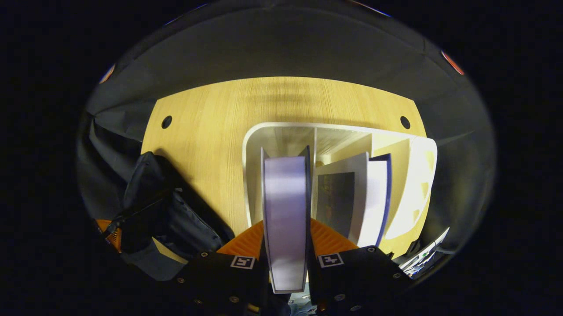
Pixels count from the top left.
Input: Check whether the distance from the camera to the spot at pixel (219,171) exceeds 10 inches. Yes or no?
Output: yes
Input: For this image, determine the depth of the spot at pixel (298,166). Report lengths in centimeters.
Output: Roughly 11.8 centimeters from the viewpoint.
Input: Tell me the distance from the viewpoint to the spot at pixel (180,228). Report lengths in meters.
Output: Depth: 0.292 meters.
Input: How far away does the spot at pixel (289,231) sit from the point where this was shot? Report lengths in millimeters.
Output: Its depth is about 106 millimeters.
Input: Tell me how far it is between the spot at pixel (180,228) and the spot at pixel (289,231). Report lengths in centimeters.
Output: I'd say 39.0 centimeters.
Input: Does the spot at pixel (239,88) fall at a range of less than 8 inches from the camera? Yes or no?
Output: no
